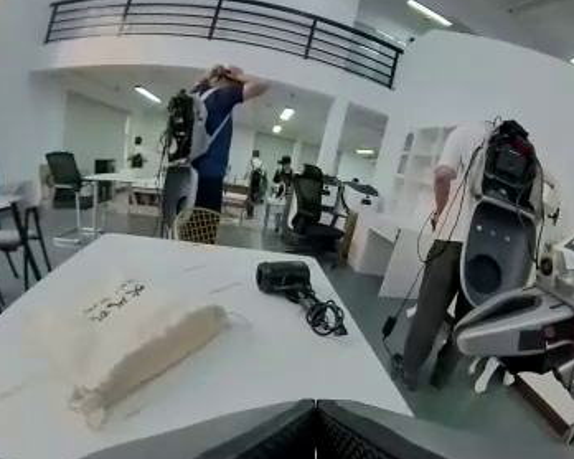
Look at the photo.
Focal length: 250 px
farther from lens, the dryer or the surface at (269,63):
the surface at (269,63)
